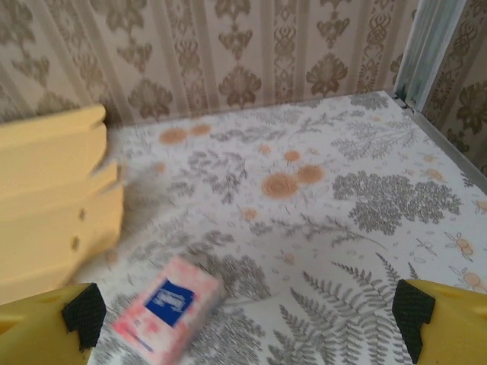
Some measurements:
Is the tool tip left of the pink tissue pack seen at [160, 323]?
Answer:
no
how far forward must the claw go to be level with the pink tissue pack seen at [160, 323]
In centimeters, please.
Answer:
8.5 centimeters
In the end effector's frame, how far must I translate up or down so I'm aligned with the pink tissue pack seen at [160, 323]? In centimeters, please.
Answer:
11.6 centimeters down
